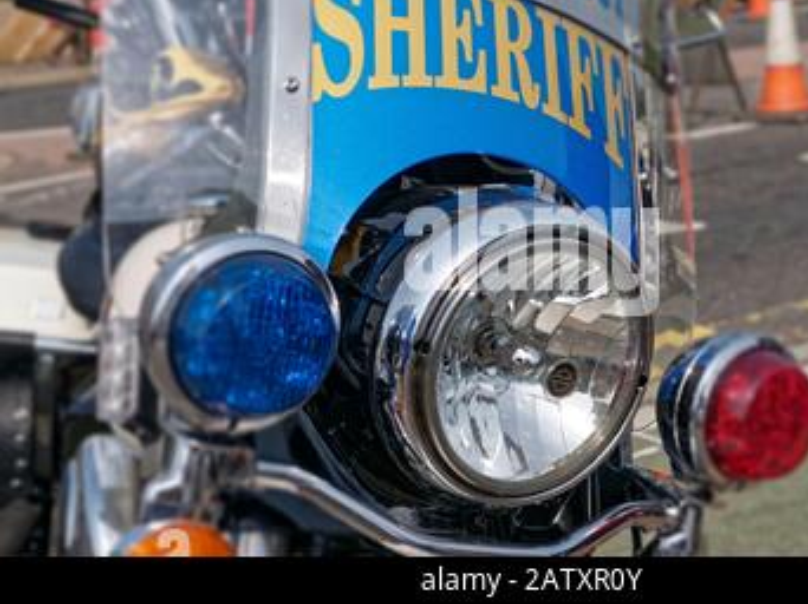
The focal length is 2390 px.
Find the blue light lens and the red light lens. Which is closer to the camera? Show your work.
Blue light lens: at (253, 338), depth ~ 150.9 cm
Red light lens: at (761, 418), depth ~ 169.3 cm
Comparison: 150.9 < 169.3
Answer: blue light lens
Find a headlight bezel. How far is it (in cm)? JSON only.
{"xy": [419, 362], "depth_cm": 156.7}
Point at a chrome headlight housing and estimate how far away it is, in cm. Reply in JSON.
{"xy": [513, 352], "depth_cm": 164.4}
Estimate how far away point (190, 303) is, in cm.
147.8
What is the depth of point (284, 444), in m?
1.650
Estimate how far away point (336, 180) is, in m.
1.658
